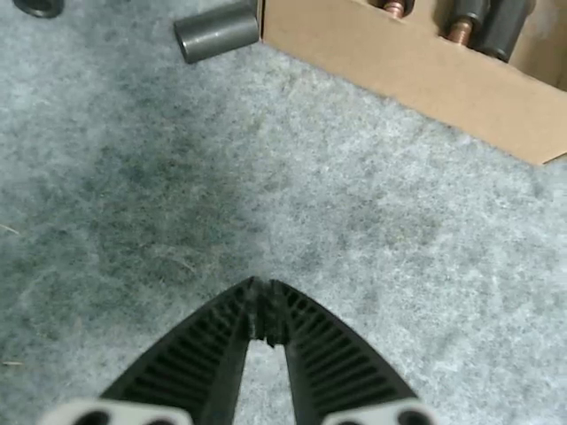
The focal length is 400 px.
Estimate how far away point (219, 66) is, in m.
0.183
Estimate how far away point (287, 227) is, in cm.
16.9
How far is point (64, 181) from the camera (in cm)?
16.2
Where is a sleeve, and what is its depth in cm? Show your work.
Location: (217, 29)
Endpoints: (178, 43), (257, 18)
Apparent size = √((257 − 178)² + (43 − 18)²) = 83 px
Physical size ≈ 3.6 cm
Distance = focal length × physical size ÷ apparent size = 400 × 3.6 ÷ 83 = 17.3 cm
